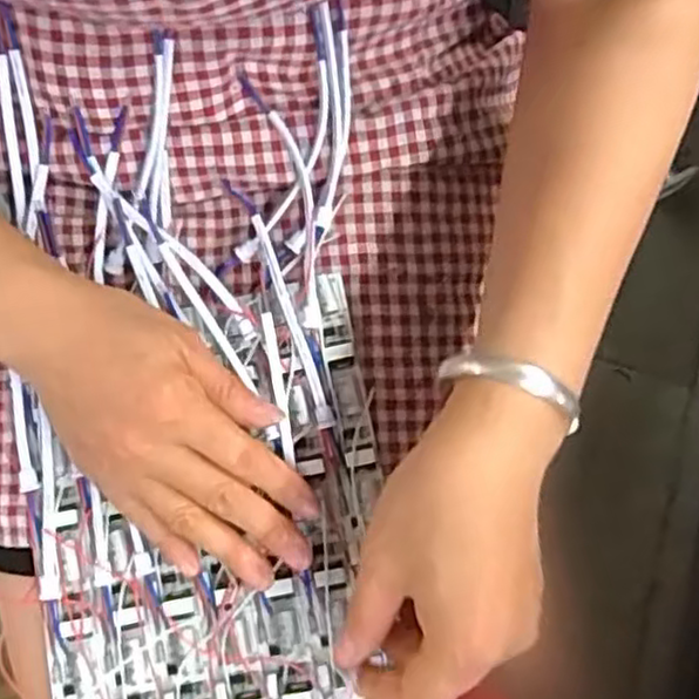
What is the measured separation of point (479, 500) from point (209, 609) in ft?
0.55

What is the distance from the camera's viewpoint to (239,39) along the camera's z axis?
14.59 inches

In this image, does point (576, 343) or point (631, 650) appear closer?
point (576, 343)

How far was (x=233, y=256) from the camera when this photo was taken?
43.5cm

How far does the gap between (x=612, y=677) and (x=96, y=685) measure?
27.87 inches

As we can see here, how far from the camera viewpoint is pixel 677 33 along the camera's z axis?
33.8 centimetres

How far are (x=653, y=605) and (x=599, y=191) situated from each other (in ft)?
2.47

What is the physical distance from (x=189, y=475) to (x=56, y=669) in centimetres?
12.7

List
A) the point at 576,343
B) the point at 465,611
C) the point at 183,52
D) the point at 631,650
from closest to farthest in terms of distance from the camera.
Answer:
the point at 465,611, the point at 576,343, the point at 183,52, the point at 631,650

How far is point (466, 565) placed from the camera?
299mm

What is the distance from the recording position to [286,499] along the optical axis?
15.25 inches

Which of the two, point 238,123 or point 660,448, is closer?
point 238,123

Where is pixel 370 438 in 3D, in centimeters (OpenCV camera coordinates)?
(1.0, 4.5, 40.7)

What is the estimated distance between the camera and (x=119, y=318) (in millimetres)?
359

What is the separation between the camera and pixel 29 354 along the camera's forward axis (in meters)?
0.36

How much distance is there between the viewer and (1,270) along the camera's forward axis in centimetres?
35.8

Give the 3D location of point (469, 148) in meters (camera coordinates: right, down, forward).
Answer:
(0.064, -0.107, 0.431)

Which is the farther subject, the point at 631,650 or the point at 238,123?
the point at 631,650

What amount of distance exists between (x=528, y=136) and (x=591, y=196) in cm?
4.9

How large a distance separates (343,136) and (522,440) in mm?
181

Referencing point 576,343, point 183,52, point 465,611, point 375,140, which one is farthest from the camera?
point 375,140

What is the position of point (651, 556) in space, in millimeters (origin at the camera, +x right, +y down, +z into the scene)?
(356, 244, 967)

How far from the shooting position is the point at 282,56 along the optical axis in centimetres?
38.9
